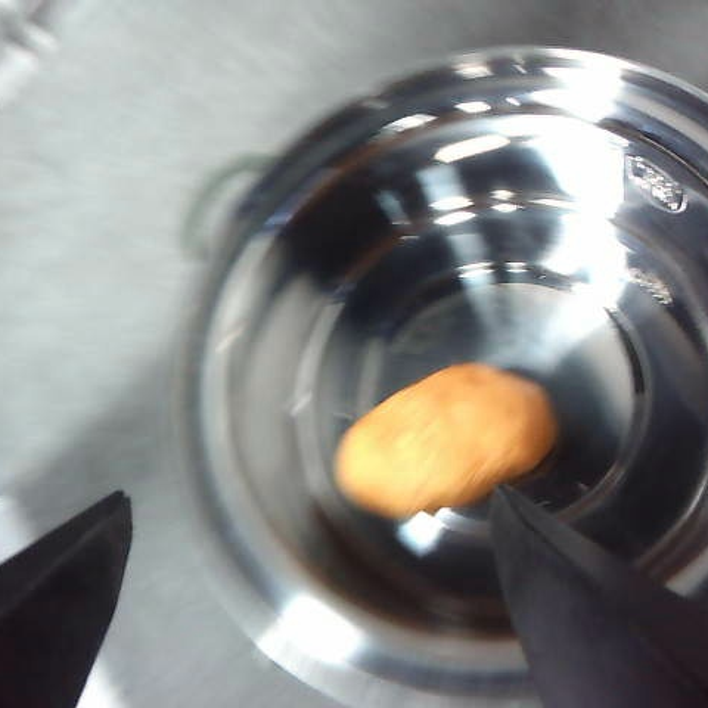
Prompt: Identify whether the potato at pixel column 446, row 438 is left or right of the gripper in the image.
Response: Right.

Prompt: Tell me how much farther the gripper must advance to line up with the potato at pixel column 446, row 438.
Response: Approx. 0.128 m.

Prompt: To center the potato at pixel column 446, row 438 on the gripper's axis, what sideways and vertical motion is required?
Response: Right by 0.053 m; down by 0.055 m.

